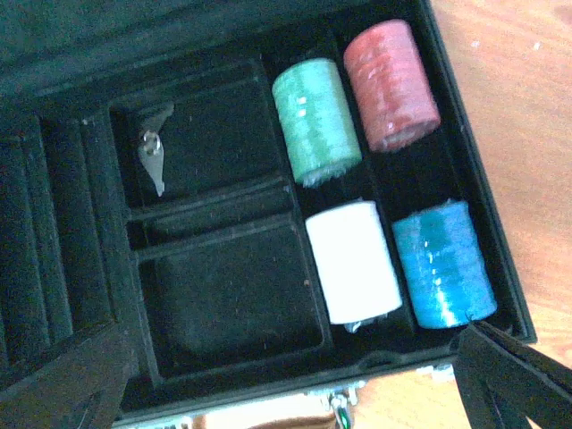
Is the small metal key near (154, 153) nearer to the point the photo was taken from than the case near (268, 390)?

no

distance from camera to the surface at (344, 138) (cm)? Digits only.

18.1

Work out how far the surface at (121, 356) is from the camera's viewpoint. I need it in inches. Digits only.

3.6

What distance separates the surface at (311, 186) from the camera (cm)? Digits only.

20.2

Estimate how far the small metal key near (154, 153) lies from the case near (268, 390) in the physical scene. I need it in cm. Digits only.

15.6

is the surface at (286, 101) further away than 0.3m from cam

no

